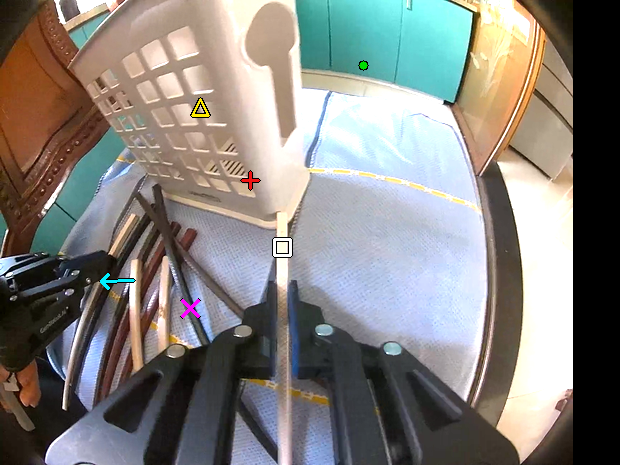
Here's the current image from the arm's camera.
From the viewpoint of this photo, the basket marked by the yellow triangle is 82 mm away.
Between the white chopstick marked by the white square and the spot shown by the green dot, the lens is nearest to the white chopstick marked by the white square.
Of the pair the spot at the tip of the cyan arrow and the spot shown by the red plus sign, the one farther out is the spot at the tip of the cyan arrow.
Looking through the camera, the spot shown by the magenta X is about 128 mm away.
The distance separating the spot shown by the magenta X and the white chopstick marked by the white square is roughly 72 mm.
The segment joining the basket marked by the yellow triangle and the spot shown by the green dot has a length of 1450 mm.
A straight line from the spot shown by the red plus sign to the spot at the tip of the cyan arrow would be 165 mm long.
